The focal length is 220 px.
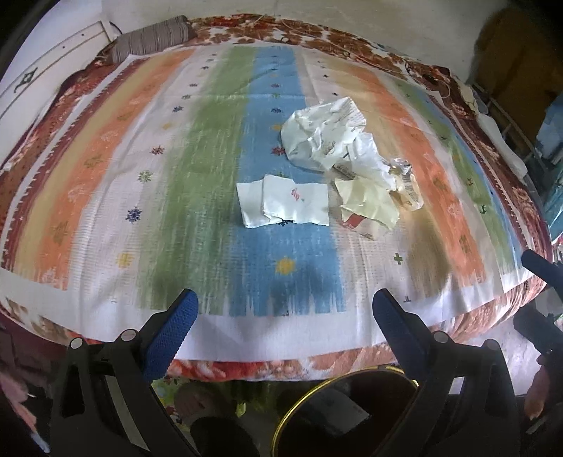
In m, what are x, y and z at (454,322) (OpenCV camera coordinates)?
(0.251, 0.134, 0.227)

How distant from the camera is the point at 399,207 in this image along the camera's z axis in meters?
0.29

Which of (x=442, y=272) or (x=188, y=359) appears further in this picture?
(x=442, y=272)

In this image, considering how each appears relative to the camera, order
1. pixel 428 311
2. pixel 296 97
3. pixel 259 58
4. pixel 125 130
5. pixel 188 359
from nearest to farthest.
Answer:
pixel 188 359 → pixel 428 311 → pixel 125 130 → pixel 296 97 → pixel 259 58

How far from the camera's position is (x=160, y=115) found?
1.026ft

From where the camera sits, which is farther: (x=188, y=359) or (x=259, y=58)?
(x=259, y=58)

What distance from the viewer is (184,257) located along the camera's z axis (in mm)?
209

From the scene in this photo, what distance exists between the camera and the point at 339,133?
0.28 meters

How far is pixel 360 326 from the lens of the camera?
205mm

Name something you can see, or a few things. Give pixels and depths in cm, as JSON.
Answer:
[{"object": "red floral blanket", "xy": [267, 366], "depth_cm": 18.6}]

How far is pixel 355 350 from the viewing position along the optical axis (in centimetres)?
20.0

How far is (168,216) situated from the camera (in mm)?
227

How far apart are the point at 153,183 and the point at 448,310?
44.2cm

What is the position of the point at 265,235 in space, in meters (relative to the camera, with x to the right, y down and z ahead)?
(-0.021, 0.003, 0.237)

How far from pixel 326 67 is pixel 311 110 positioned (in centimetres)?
41.6

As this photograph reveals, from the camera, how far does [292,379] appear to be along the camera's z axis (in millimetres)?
201

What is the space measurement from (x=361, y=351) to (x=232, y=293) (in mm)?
153

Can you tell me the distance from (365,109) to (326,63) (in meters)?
0.29
